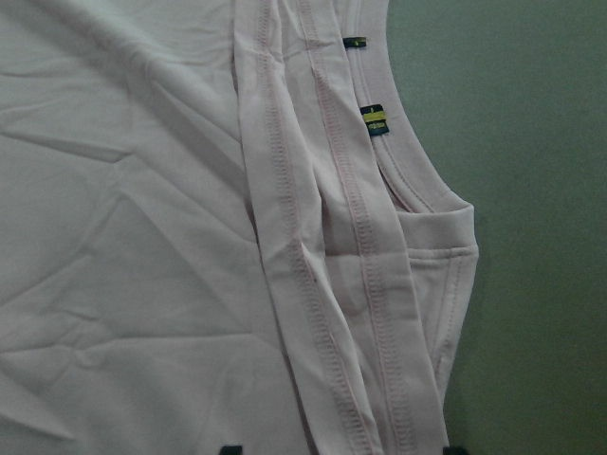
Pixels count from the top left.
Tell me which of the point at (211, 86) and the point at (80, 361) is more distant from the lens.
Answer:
point at (211, 86)
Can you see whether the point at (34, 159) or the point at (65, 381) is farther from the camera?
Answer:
point at (34, 159)
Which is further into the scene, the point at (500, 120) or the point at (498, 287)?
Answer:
point at (500, 120)
